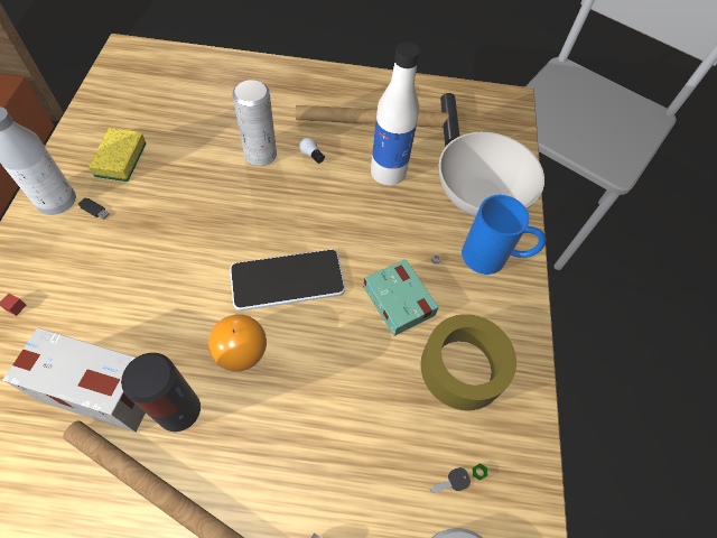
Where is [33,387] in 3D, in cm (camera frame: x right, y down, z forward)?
(-35.3, 12.8, 55.7)

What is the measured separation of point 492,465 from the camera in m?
0.62

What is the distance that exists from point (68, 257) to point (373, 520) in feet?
1.80

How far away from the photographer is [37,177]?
27.71 inches

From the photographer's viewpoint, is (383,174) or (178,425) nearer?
(178,425)

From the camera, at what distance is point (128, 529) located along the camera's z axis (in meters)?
0.57

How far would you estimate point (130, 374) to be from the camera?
1.703ft

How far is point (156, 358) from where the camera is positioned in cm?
52.9

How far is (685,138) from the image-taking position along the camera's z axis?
2218mm

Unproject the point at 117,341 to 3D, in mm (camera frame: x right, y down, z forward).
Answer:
(-318, 95, 676)

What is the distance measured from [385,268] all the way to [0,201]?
171.2 cm

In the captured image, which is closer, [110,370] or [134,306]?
[110,370]

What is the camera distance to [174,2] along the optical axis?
2493mm

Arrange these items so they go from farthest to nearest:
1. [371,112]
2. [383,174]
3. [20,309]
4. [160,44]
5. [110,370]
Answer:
1. [160,44]
2. [371,112]
3. [383,174]
4. [20,309]
5. [110,370]

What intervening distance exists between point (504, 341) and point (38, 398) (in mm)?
569

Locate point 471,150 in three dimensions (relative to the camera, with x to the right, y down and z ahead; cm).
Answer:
(18.4, -19.4, 84.0)

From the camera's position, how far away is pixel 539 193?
76.6 cm

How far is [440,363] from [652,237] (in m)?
1.67

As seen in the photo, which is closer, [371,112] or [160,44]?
[371,112]

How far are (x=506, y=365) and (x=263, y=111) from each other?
48.7 cm

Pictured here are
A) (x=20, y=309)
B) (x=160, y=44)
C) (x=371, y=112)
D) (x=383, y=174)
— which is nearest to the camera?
(x=20, y=309)

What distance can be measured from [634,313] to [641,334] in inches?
3.11

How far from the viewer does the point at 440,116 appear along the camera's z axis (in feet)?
2.91
